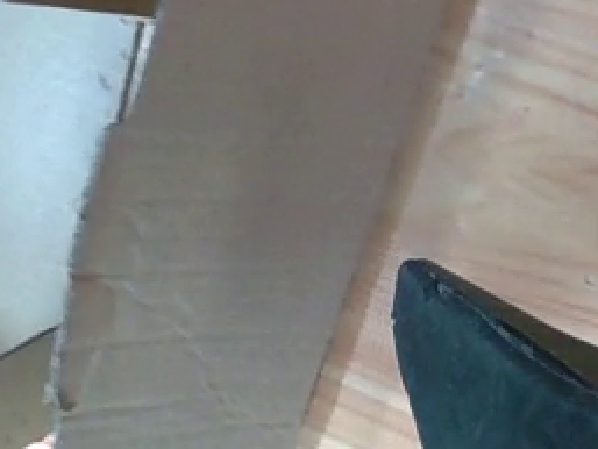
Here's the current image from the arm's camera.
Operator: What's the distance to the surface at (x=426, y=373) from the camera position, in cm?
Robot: 14
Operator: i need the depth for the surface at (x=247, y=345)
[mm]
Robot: 186
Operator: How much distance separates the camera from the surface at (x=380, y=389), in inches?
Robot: 8
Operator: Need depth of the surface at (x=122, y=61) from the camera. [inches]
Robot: 8
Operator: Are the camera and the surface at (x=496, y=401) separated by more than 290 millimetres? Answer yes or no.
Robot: No.
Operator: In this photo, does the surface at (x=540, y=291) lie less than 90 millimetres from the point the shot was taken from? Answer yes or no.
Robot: No.
